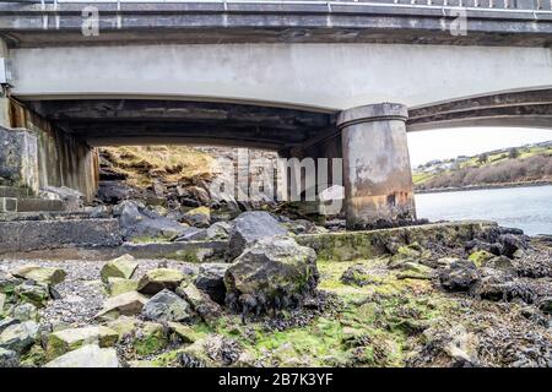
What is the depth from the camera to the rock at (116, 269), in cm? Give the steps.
Opposite edges: (100, 276), (137, 261)
Real span parallel to the image plane: about 40.7 cm
Apparent span = sqrt((137 - 100)^2 + (276 - 261)^2) = 40 px
Focal length: about 430 px
Distance = focal length * real span / apparent span = 430 * 40.7 / 40 = 437.5 cm
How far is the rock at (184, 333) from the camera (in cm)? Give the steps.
Opposite edges: (168, 322), (197, 340)
Real span parallel to the image plane: about 24.9 cm
Apparent span = sqrt((197 - 168)^2 + (340 - 322)^2) = 34 px
Distance = focal length * real span / apparent span = 430 * 24.9 / 34 = 314.9 cm
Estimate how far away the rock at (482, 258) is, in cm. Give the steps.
Opposite edges: (467, 259), (495, 256)
Real span parallel to the image plane: about 37.3 cm
Apparent span = sqrt((495 - 467)^2 + (259 - 256)^2) = 28 px
Distance = focal length * real span / apparent span = 430 * 37.3 / 28 = 572.8 cm
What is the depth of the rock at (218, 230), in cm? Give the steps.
Opposite edges: (206, 230), (230, 230)
Real span parallel to the image plane: about 35.7 cm
Apparent span = 230 - 206 = 24 px
Distance = focal length * real span / apparent span = 430 * 35.7 / 24 = 639.6 cm
